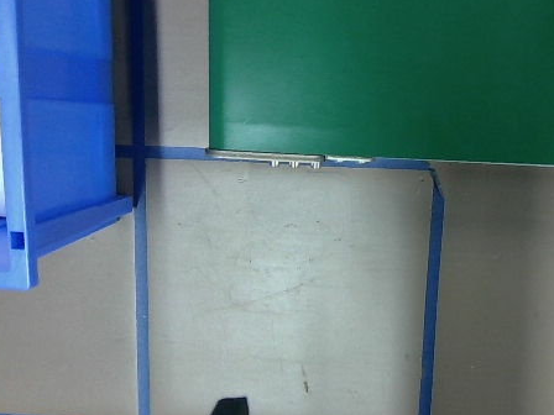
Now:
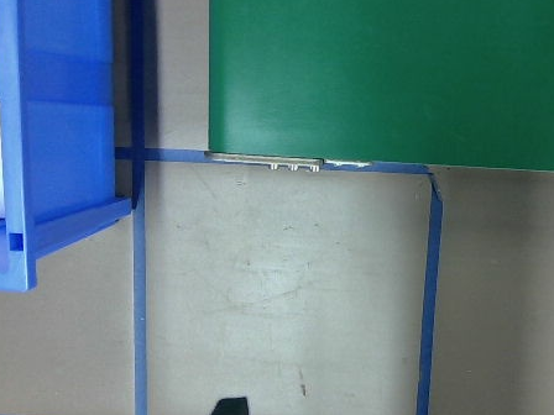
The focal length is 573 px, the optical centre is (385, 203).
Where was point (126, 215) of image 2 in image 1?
[127, 213]
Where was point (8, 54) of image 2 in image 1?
[7, 53]
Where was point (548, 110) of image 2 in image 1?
[549, 105]
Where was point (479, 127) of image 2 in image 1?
[480, 122]
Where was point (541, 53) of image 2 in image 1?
[541, 48]
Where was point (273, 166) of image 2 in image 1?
[274, 162]
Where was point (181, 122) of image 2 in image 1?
[181, 120]
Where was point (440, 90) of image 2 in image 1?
[441, 86]
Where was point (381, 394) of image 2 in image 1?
[384, 391]
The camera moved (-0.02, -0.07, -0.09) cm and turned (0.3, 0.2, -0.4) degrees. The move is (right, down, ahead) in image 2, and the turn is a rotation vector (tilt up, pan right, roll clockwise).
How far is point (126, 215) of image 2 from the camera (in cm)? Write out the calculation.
Same point in image 1: (127, 213)
Lens distortion: small
With the camera's turn undone = (127, 213) rotated by (-0.3, -0.2, 0.4) degrees = (124, 214)
Shift in x = 124 - 126 = -2 px, too small to triangulate
Depth: about 45.9 cm
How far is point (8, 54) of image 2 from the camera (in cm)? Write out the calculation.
Same point in image 1: (7, 53)
Lens distortion: small
With the camera's turn undone = (7, 53) rotated by (-0.3, -0.2, 0.4) degrees = (6, 53)
Shift in x = 6 - 8 = -2 px, too small to triangulate
Depth: about 30.9 cm
